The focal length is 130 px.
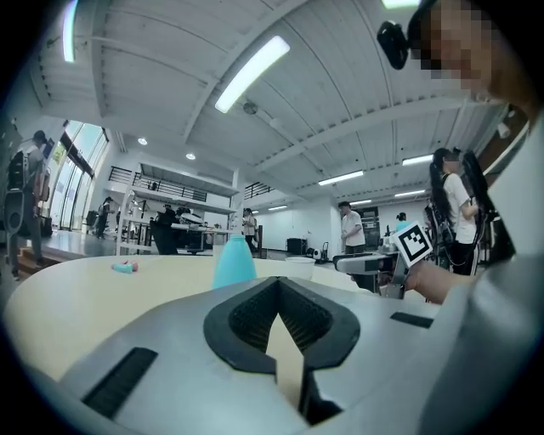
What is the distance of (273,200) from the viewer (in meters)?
5.342

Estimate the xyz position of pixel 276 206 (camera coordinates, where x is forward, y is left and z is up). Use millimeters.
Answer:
(5823, -140, 398)

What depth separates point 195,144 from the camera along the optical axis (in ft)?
7.763

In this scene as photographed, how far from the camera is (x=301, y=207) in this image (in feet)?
17.866

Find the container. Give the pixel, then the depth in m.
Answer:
(234, 261), 0.189 m

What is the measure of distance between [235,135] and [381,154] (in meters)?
3.362

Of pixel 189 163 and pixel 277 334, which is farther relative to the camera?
pixel 189 163

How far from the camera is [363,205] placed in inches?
207.61

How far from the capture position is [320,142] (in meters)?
2.231

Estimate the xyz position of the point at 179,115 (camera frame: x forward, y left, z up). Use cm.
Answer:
(166.9, 171.7, 182.9)

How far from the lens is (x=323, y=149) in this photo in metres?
2.582

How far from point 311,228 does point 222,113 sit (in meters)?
4.738

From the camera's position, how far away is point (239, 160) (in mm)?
3136

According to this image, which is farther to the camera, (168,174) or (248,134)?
(248,134)

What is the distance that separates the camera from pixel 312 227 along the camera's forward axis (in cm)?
511.2

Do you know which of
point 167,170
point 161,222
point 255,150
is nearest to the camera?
point 161,222

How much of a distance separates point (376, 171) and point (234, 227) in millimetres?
4106

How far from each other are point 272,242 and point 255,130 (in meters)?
4.761
